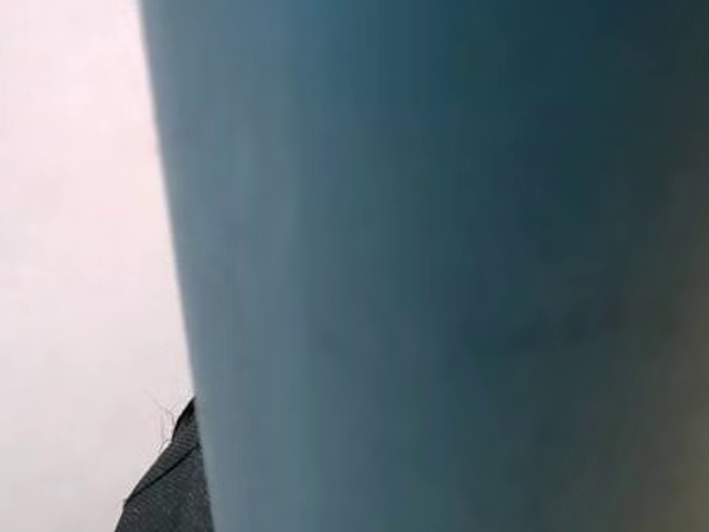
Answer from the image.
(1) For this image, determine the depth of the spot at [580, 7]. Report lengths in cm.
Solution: 4.2 centimetres
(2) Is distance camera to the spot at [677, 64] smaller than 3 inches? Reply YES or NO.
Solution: YES
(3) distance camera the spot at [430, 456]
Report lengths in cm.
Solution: 5.3 centimetres
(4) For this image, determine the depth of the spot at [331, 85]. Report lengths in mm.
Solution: 45 millimetres
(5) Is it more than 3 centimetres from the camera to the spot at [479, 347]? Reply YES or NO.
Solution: YES
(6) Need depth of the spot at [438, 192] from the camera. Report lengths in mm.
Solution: 45 millimetres
